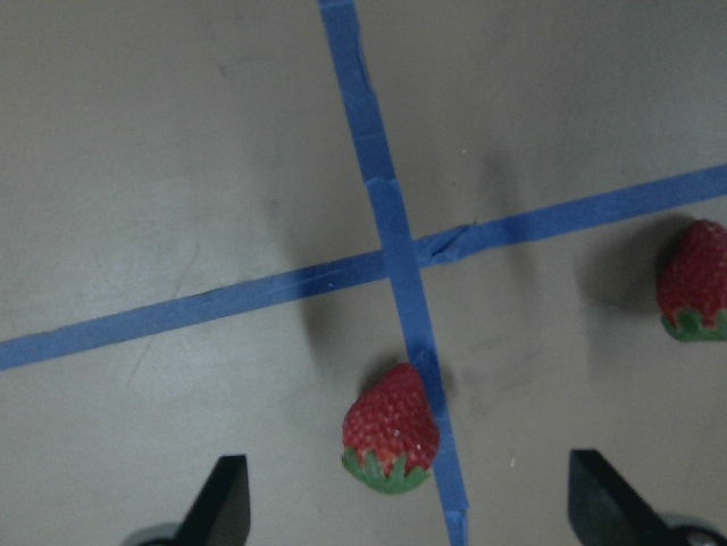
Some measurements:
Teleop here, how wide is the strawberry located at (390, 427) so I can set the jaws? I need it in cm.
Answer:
3 cm
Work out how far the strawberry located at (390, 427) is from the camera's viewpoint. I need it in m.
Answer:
0.16 m
